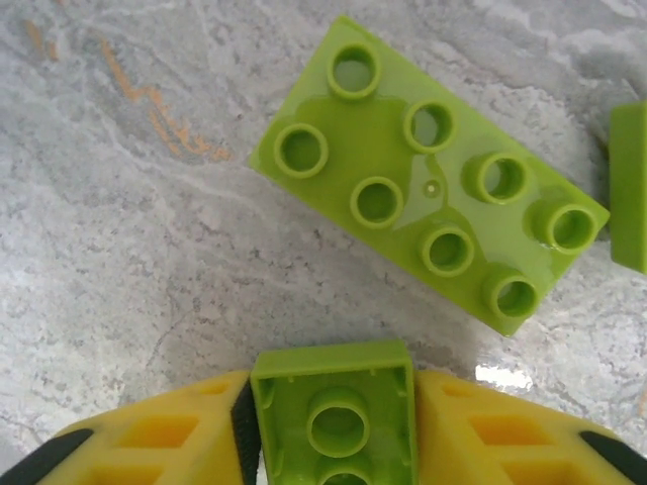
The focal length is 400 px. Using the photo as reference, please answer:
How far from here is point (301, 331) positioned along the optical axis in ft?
0.296

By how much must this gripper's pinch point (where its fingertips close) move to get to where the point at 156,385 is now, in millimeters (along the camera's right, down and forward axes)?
(-42, -1, 0)

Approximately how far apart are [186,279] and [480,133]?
0.067 m

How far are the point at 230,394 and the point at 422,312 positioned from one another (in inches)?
1.73

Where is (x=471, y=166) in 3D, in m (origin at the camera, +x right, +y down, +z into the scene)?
(0.026, -0.014, 0.072)

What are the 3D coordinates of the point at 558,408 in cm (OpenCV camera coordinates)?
(5.5, 4.0, 9.4)

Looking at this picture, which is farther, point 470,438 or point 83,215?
point 83,215

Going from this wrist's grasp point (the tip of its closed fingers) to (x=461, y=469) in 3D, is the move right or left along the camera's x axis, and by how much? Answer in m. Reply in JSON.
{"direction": "right", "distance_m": 0.018}

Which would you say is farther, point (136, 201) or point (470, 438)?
point (136, 201)

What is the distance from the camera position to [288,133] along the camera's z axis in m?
0.068

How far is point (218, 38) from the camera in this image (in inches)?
3.06

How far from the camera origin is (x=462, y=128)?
2.83 inches

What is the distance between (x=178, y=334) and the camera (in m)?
0.090

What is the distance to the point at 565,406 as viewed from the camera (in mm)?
94

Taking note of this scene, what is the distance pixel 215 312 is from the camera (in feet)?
0.293

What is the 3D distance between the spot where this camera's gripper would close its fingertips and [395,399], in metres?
0.017

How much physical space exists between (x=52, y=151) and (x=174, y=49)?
0.110 ft

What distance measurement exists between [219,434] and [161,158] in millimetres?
55

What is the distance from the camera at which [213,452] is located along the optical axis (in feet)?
0.197

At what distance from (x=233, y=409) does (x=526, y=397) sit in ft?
0.225

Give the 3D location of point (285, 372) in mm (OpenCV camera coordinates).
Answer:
(-9, 26, 79)

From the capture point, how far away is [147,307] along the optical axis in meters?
0.089
